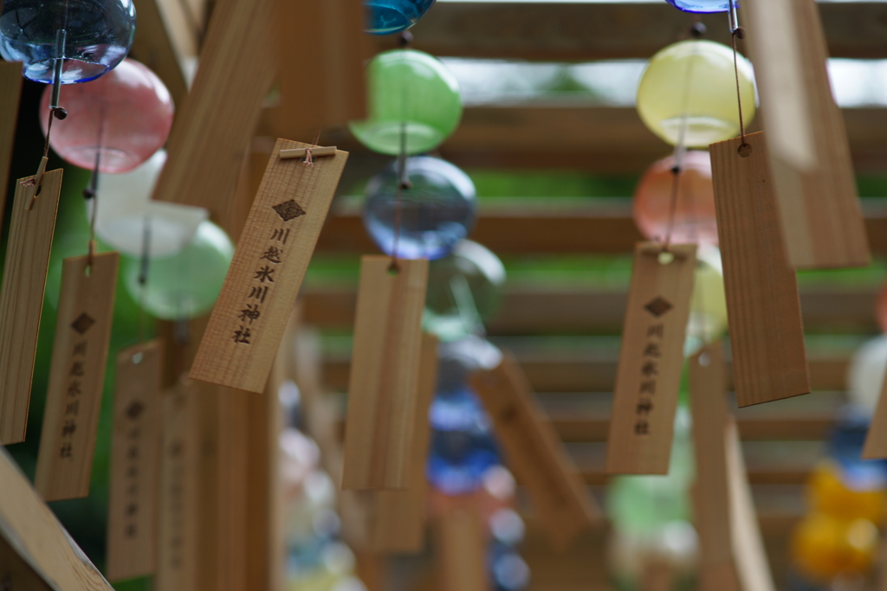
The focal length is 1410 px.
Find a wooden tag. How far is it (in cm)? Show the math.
Position in the image: (759, 279)
Edge pixels: (737, 140), (774, 398)
Apparent size = sqrt((774 - 737)^2 + (398 - 140)^2) = 261 px
True size: about 14.5 cm
Distance from the camera = focal length * true size / apparent size = 1410 * 14.5 / 261 = 78.3 cm
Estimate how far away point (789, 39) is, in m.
0.711
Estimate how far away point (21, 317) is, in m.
0.769
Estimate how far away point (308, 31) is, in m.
0.681
